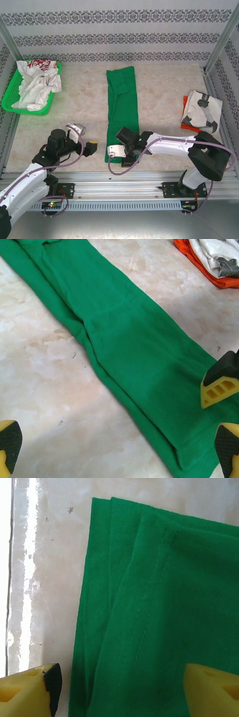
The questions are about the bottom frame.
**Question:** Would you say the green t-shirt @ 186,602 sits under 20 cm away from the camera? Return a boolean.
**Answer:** true

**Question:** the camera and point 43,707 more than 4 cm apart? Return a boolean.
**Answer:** true

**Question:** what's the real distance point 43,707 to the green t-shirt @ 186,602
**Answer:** 8.3 cm

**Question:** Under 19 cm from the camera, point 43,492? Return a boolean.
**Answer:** true

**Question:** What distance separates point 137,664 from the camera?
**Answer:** 10.4 cm

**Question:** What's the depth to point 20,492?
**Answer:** 9.9 cm

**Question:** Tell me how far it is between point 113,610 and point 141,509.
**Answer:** 5.5 cm

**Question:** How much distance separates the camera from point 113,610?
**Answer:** 10.4 cm

